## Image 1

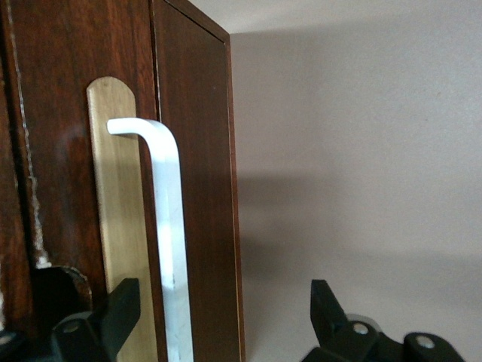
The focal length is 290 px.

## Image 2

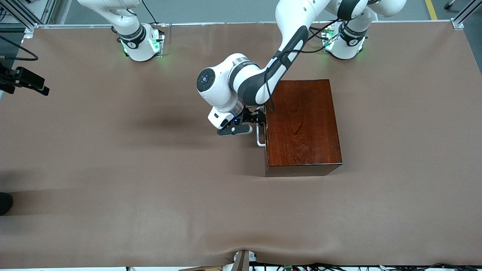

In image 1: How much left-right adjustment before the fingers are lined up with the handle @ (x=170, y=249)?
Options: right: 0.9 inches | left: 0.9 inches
left: 0.9 inches
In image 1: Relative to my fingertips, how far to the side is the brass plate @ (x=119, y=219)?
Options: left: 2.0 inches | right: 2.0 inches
left: 2.0 inches
